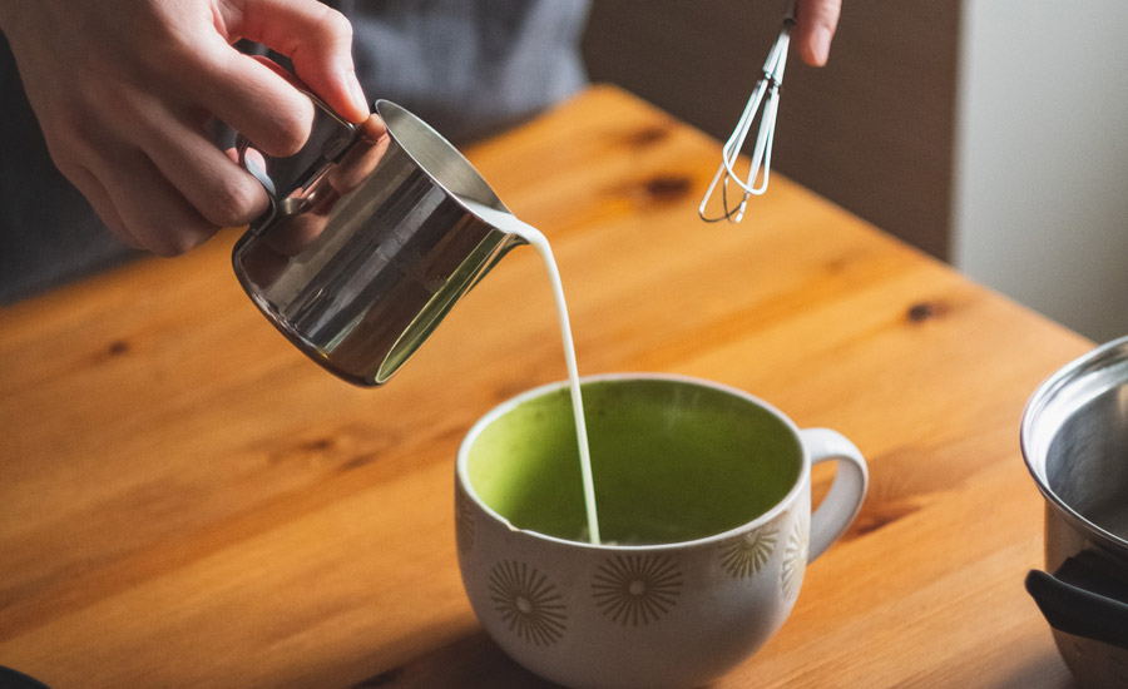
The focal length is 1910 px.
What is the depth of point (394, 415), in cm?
75.8
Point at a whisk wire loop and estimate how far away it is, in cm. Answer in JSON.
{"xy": [740, 135], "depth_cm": 67.5}
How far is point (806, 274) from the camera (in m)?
0.837
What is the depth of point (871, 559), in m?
0.663
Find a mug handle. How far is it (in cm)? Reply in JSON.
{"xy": [840, 489], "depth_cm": 62.9}
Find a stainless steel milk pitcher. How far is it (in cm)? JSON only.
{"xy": [365, 239], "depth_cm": 58.6}
